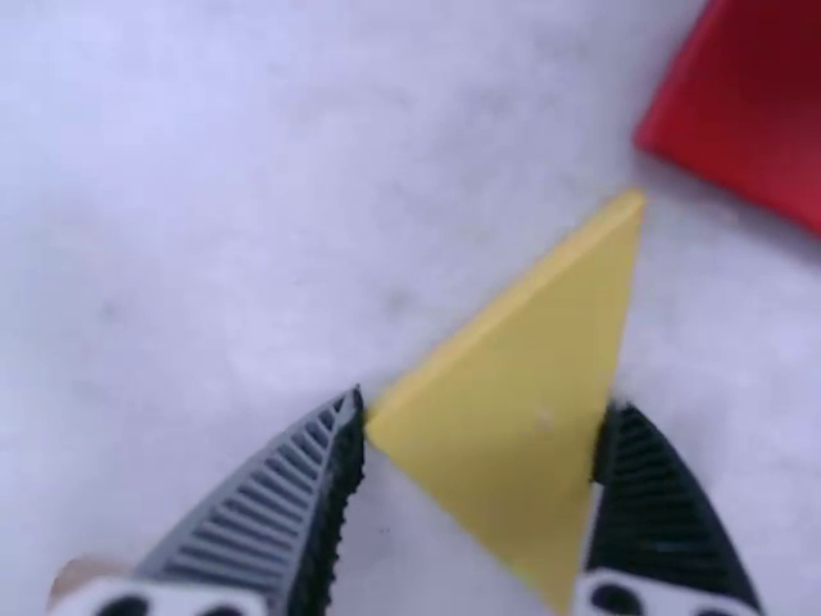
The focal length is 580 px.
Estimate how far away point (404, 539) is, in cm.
12.9
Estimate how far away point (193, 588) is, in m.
0.07
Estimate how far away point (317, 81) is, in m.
0.10
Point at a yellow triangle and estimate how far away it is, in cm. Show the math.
Location: (491, 424)
Edge pixels: (418, 367), (605, 403)
Apparent size = sqrt((605 - 418)^2 + (403 - 367)^2) = 190 px
Physical size ≈ 3.6 cm
Distance from the camera = focal length * physical size / apparent size = 580 * 3.6 / 190 = 11.0 cm
